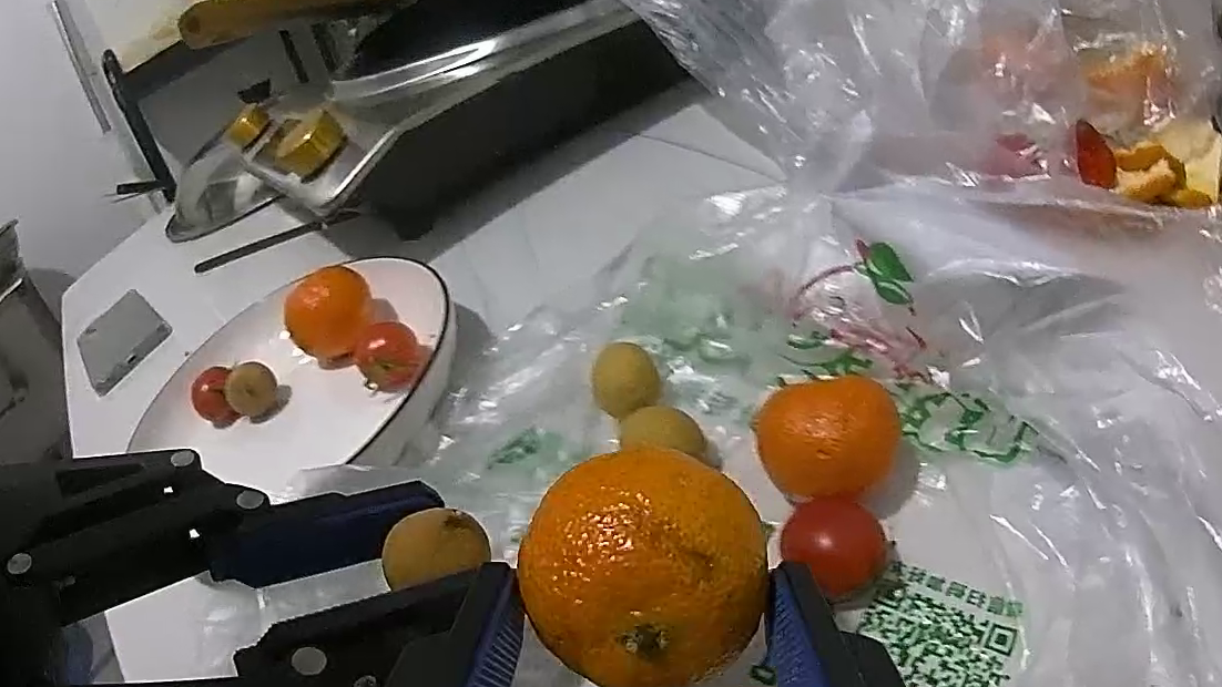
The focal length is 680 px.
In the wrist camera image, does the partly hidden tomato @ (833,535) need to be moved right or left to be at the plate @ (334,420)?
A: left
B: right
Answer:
A
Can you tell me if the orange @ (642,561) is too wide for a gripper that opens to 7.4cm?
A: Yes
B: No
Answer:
B
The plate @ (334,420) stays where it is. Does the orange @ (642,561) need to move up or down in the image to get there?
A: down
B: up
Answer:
B
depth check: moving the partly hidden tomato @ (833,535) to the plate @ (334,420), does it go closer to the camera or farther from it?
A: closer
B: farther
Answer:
B
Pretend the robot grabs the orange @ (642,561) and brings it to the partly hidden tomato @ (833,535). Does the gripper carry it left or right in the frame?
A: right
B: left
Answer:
A
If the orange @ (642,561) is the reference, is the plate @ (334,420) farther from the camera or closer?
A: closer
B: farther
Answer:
B
